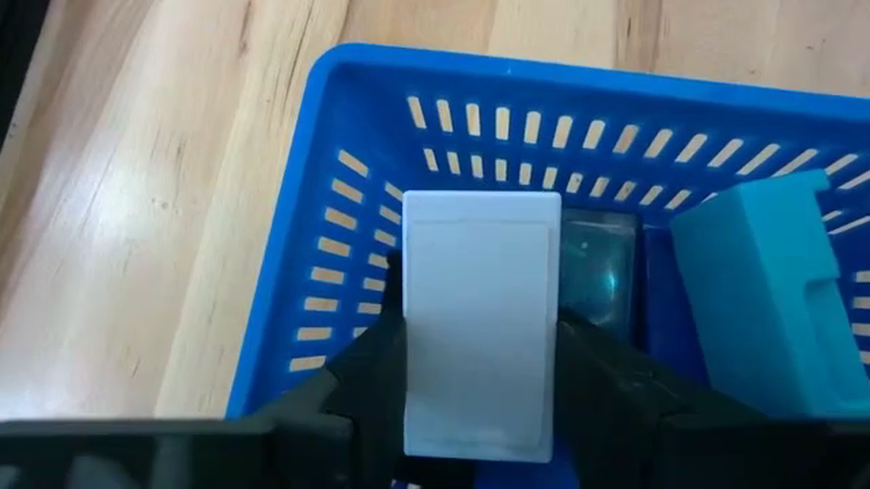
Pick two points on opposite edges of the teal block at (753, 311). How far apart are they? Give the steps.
Actual size ~ 2.7 cm
Opposite edges: (696, 323), (838, 294)
Apparent size = sqrt((838 - 696)**2 + (323 - 294)**2) = 145 px
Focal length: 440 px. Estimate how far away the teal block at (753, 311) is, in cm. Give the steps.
Depth = focal length * actual size / apparent size = 440 * 2.7 / 145 = 8.2 cm
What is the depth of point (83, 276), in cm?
16.4
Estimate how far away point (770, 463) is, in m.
0.04
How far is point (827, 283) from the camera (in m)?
0.08
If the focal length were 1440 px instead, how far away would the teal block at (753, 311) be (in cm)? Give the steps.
Depth = focal length * actual size / apparent size = 1440 * 2.7 / 145 = 26.8 cm
